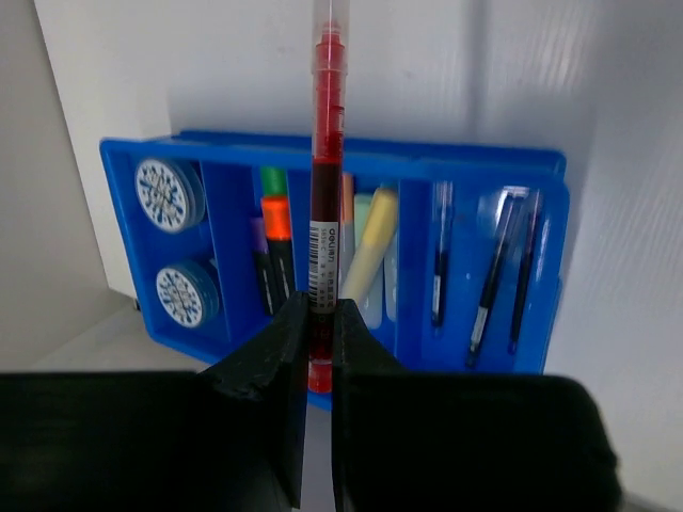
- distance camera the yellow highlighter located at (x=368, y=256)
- 308 mm
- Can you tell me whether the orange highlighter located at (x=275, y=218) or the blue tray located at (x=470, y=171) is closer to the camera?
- the blue tray
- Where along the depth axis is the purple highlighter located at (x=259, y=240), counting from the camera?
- 382 mm
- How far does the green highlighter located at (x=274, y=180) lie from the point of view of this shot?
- 346 mm
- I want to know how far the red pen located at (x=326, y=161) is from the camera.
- 121 mm
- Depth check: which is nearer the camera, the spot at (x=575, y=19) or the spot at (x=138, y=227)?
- the spot at (x=575, y=19)
